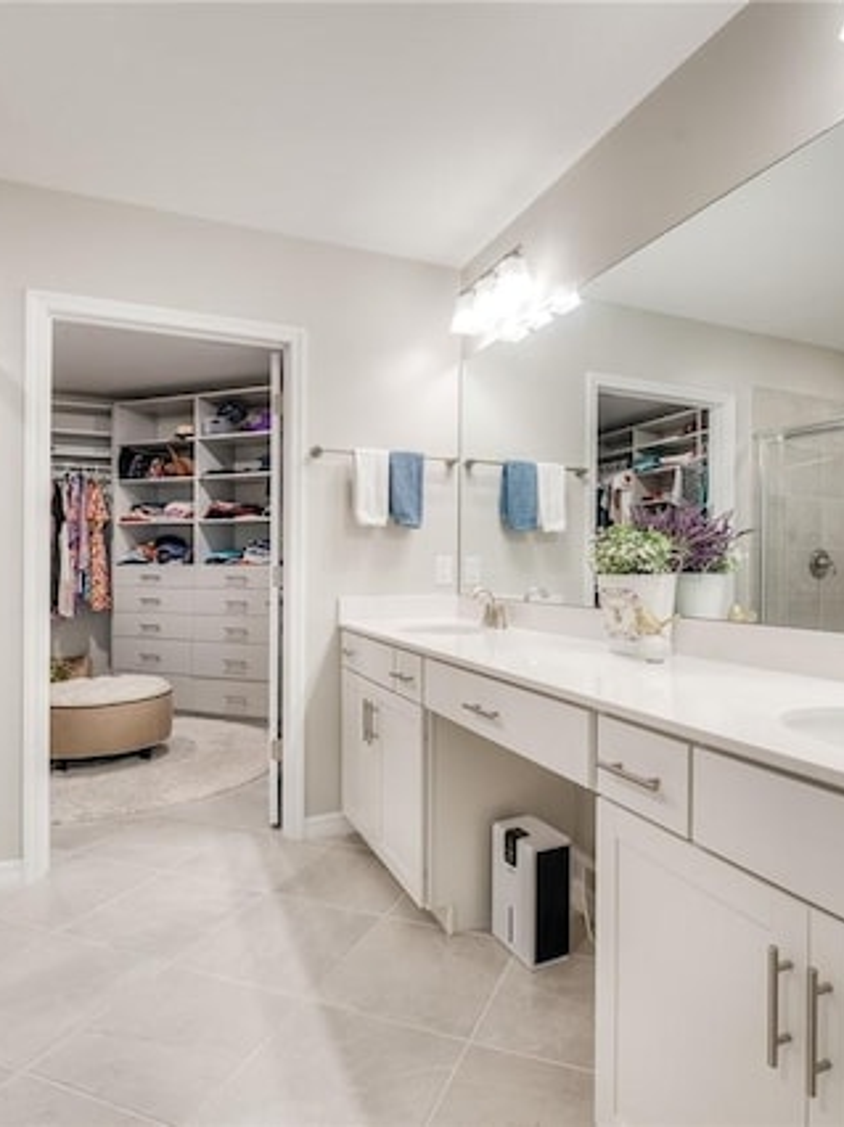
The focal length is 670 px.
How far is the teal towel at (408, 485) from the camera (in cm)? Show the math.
Edge pixels: (406, 451), (405, 528)
Real span: about 31.3 cm
Apparent span = sqrt((406 - 405)^2 + (528 - 451)^2) = 77 px
Distance = focal length * real span / apparent span = 670 * 31.3 / 77 = 272.4 cm
